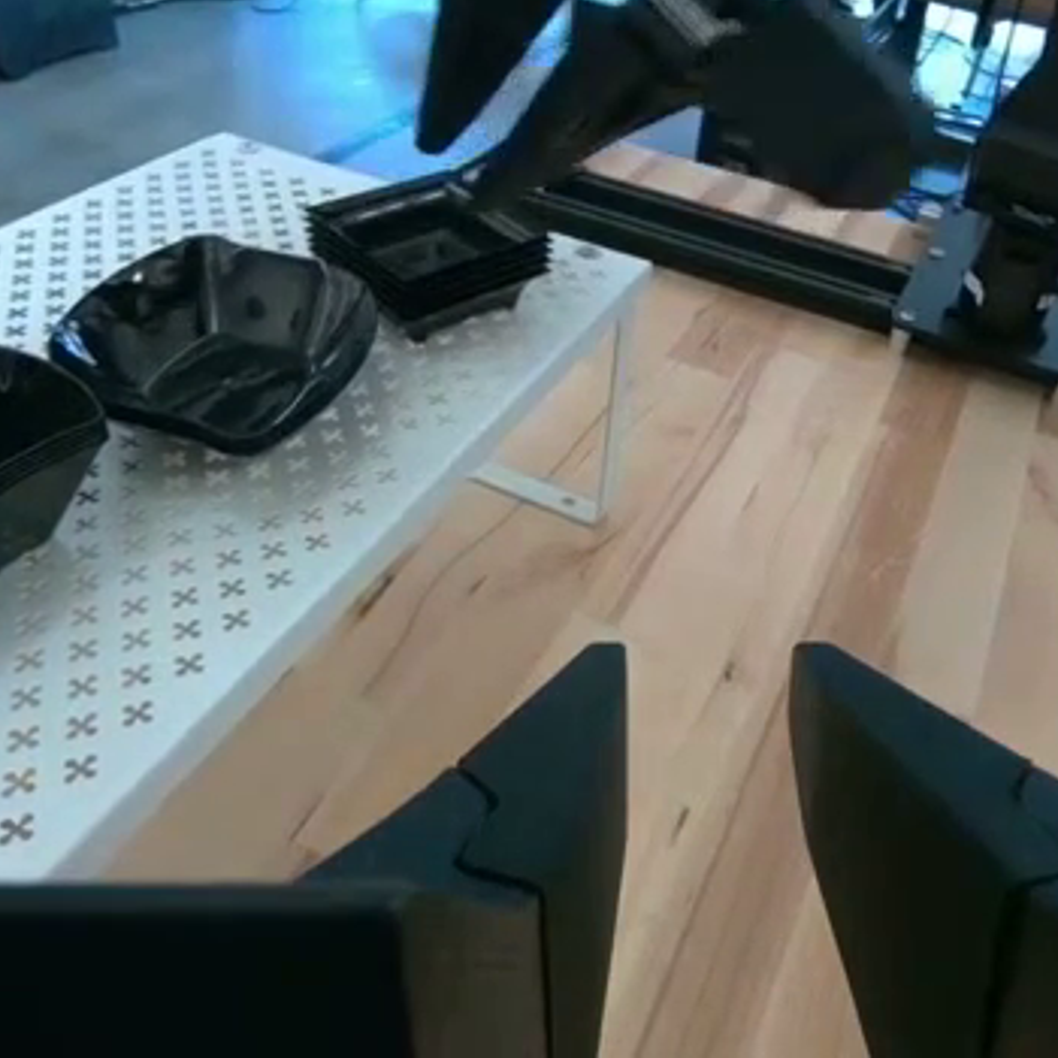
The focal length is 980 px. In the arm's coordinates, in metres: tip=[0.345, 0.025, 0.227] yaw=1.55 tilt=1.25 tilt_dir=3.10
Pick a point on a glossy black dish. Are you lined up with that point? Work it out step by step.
Glossy black dish: at (213, 343)
Going straight down, the gripper lands: below the picture
Error right in the picture ≈ -0.137 m
Error up in the picture ≈ 0.203 m
Picture right, in the arm's axes = (cos(yaw), sin(yaw)) = (cos(1.55), sin(1.55)) = (0.021, 1.000)
Picture up, in the arm's axes = (-sin(yaw), cos(yaw)) = (-1.000, 0.021)
Move = error right · picture right + error up · picture up = -0.137 · (0.021, 1.000) + 0.203 · (-1.000, 0.021) = (-0.206, -0.133) m
New position = tip + move = (0.345, 0.025) + (-0.206, -0.133) = (0.139, -0.108) m
Distance to move = √((-0.206)² + (-0.133)²) = 0.245 m
Lined up (within 0.02 m)? 0.245 ≥ 0.02, so no
